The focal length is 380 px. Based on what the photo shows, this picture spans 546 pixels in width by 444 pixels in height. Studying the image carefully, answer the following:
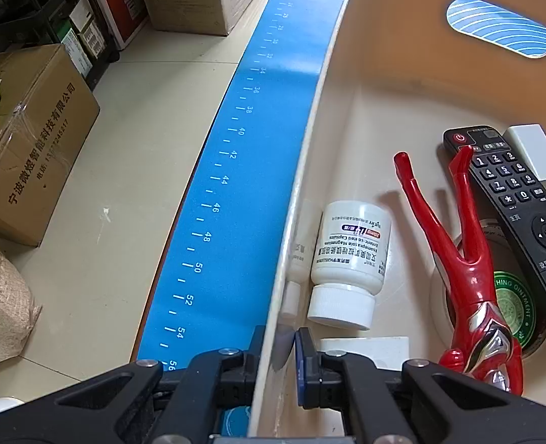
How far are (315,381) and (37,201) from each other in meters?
0.796

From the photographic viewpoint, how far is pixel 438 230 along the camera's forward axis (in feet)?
0.619

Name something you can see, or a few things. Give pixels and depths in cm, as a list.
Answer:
- round green-labelled tin (511, 304): 18.0 cm
- white pill bottle (349, 259): 18.2 cm
- white charger block (536, 153): 21.8 cm
- cardboard box (16, 143): 59.9 cm
- beige basket (385, 16): 21.5 cm
- black remote (531, 234): 17.7 cm

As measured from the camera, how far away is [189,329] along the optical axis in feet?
0.678

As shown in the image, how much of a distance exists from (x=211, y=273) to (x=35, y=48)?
0.803 m

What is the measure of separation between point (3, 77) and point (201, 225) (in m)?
0.775

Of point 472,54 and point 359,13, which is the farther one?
point 472,54

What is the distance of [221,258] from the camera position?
222 mm

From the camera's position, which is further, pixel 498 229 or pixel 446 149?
pixel 446 149

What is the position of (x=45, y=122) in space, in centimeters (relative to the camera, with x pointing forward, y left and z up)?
(67.0, 47.5, 21.3)

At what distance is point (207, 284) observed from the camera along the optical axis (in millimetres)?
217

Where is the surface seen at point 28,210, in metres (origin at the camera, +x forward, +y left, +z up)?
(0.670, 0.509, 0.031)

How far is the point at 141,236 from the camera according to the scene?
73.2 cm

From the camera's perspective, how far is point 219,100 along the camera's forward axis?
2.847 feet

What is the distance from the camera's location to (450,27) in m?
0.213

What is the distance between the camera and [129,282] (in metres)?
0.695

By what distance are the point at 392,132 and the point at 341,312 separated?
0.462ft
